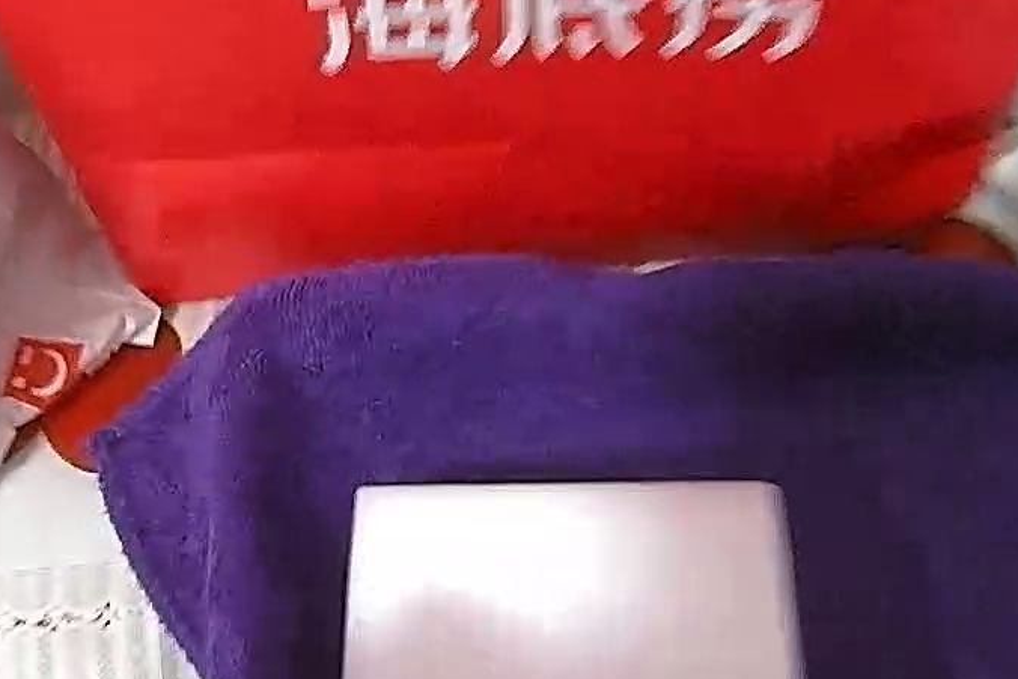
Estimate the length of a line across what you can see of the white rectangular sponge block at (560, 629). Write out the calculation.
True size ~ 8.1 cm
Edge pixels: (343, 631), (799, 628)
Size in the image = sqrt((799 - 343)**2 + (631 - 628)**2) = 456 px
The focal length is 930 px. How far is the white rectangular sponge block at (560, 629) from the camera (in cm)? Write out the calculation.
Distance = focal length * true size / size in the image = 930 * 8.1 / 456 = 16.5 cm
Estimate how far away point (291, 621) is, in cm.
16.8
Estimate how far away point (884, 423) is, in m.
0.219
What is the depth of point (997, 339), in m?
0.215
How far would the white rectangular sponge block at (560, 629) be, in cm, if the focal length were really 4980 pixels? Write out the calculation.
Distance = focal length * true size / size in the image = 4980 * 8.1 / 456 = 88.5 cm
